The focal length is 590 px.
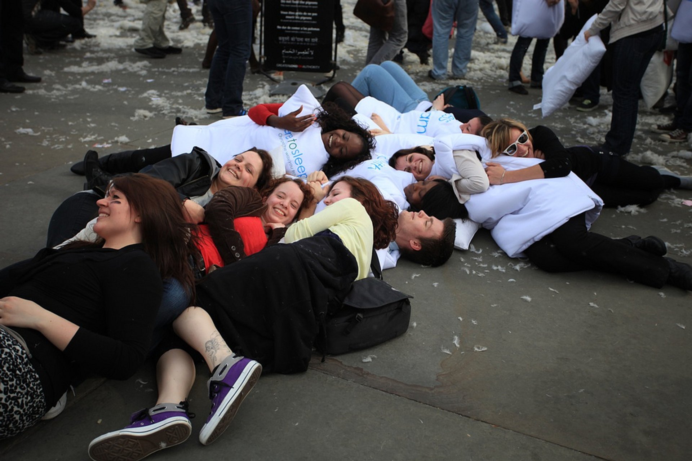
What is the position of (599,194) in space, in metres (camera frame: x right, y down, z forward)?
(1.75, -0.25, 4.11)

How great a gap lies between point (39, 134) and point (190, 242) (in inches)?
134

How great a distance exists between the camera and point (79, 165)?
13.6ft

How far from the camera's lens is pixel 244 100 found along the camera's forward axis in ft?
20.9

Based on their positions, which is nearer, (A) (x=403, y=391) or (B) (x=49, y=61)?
(A) (x=403, y=391)

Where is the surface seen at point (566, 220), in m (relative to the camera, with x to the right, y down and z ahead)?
(1.23, -0.06, 3.31)

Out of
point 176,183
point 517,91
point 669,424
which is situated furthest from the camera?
point 517,91

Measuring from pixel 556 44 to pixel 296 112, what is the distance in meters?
5.16

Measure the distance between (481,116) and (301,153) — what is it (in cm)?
161

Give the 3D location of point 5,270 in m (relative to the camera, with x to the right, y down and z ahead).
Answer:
(-1.20, 0.14, 2.10)

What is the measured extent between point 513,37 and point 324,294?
10.5m

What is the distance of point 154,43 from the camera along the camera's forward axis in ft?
26.7

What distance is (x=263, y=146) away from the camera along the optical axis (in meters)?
3.97

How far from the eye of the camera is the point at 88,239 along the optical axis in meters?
2.34

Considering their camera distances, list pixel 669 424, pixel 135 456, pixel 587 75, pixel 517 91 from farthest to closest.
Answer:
pixel 517 91
pixel 587 75
pixel 669 424
pixel 135 456

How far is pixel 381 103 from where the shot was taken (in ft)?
15.7

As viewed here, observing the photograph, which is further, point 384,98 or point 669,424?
point 384,98

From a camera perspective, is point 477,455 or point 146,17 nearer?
point 477,455

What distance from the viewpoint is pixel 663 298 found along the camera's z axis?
308 centimetres

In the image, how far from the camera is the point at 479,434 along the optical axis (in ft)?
6.88

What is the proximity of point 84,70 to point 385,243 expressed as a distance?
18.5 feet

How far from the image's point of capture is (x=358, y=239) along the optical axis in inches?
105

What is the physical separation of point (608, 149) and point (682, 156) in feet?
2.39
